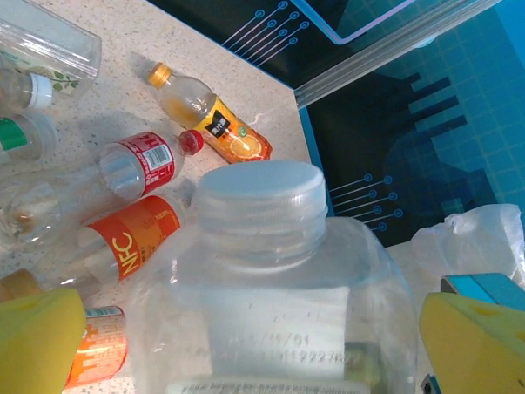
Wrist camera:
### If the camera photo were rotated 180 degrees, which side of the orange-juice bottle at (216, 124) would the orange NFC bottle at (129, 236) appear on: left or right? Return JSON.
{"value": "right"}

### Would pushing the orange NFC bottle at (129, 236) to the left, as seen from the camera, move it toward the orange-juice bottle at (216, 124)? Return JSON.
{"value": "no"}

### If you stood in front of the camera looking at it, would the red-labelled bottle at (146, 160) be on your left? Return JSON.
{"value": "no"}

### If this photo were cropped to just its left half, would most of the red-labelled bottle at (146, 160) survive the crop? Return JSON.
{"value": "yes"}

